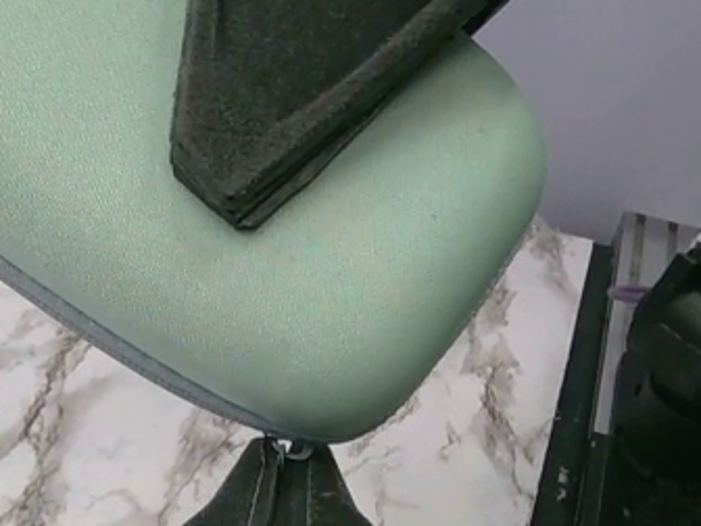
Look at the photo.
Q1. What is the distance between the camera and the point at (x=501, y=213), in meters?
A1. Depth: 0.124m.

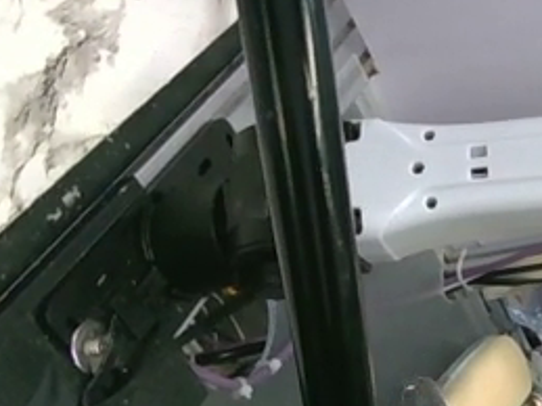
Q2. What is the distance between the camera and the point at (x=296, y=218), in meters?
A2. Depth: 0.076m.

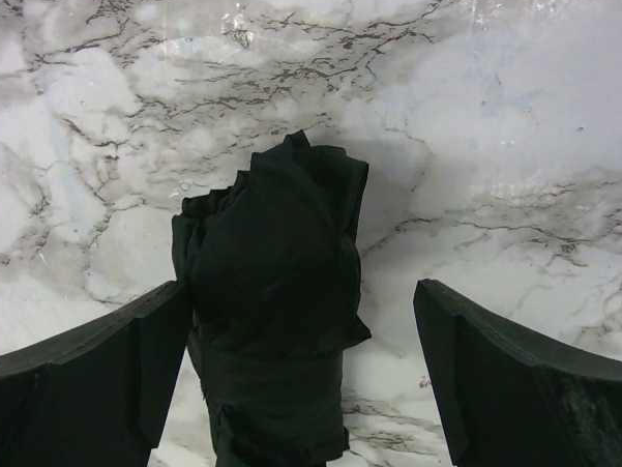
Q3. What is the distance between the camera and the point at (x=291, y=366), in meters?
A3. Depth: 0.160m.

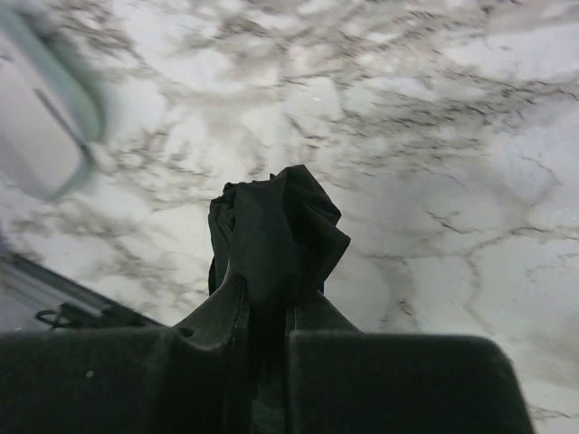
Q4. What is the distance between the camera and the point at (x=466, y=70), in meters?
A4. Depth: 0.193m.

